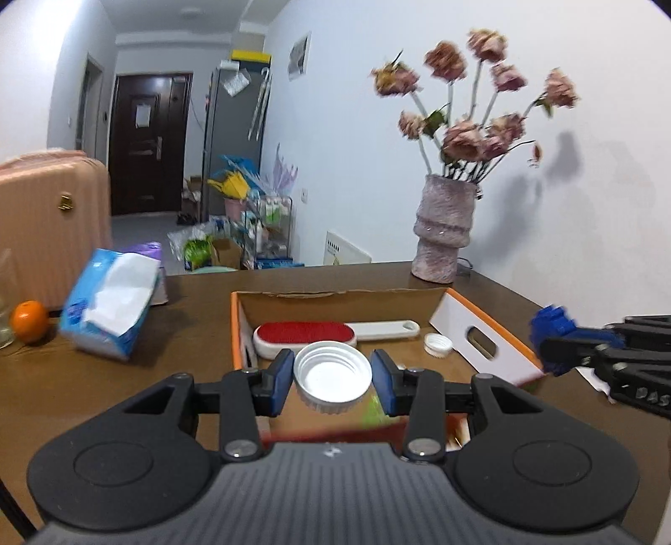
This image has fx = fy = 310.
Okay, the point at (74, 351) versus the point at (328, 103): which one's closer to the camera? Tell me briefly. The point at (74, 351) is in front.
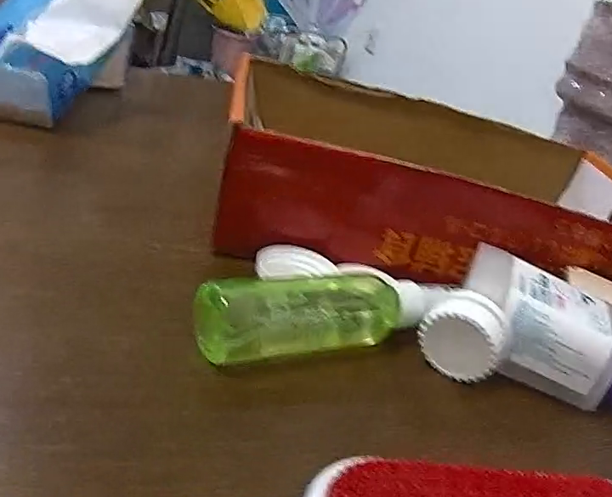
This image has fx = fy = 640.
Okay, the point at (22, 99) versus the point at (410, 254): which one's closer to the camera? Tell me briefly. The point at (410, 254) is in front.
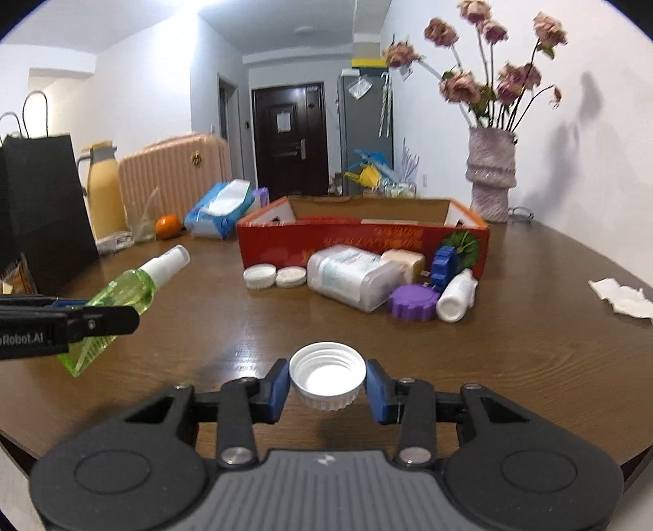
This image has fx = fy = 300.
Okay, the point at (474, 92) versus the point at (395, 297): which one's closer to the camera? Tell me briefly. The point at (395, 297) is in front.
